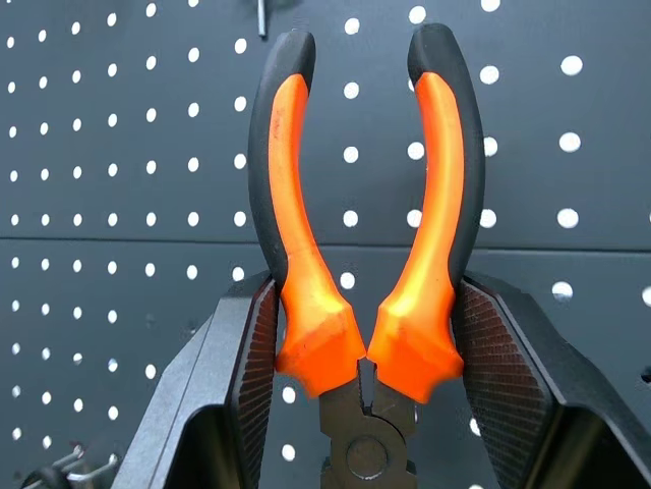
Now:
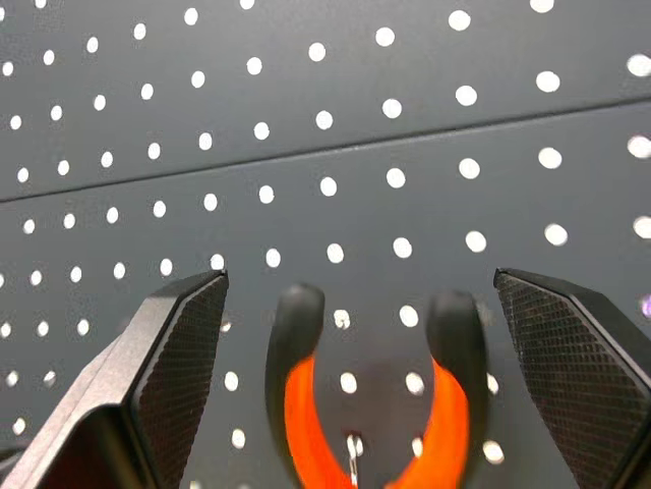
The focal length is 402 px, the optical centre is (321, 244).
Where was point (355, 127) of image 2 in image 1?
[371, 219]
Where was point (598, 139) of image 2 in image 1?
[605, 270]
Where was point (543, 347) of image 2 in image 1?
on the gripper
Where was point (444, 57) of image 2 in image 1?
hidden
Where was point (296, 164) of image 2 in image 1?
hidden
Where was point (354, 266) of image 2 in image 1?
hidden
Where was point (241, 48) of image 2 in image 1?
hidden
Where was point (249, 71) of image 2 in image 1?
hidden
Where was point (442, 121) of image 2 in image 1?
hidden
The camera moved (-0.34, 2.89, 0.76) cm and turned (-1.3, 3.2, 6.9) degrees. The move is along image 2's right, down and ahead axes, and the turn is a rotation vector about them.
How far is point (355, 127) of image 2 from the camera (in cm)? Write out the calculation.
Match in image 1: (371, 219)
Lens distortion: small
Corrected for the turn = (371, 219) rotated by (1.3, -3.2, -6.9) degrees = (345, 206)
Disparity in y = 206 − 127 = 79 px
Pixels from centre = 206 − 244 = -38 px
Depth = (focal length × move down − pixels from centre × move ahead) / disparity = (402 × 2.89 − (-38) × 0.76) / 79 = (1161.78 − (-28.88)) / 79 = 1190.66 / 79 = 15.1 cm
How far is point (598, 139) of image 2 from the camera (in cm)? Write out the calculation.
Match in image 1: (605, 270)
Lens distortion: small
Corrected for the turn = (605, 270) rotated by (1.3, -3.2, -6.9) degrees = (573, 228)
Disparity in y = 228 − 139 = 89 px
Pixels from centre = 228 − 244 = -16 px
Depth = (focal length × move down − pixels from centre × move ahead) / disparity = (402 × 2.89 − (-16) × 0.76) / 89 = (1161.78 − (-12.16)) / 89 = 1173.94 / 89 = 13.2 cm
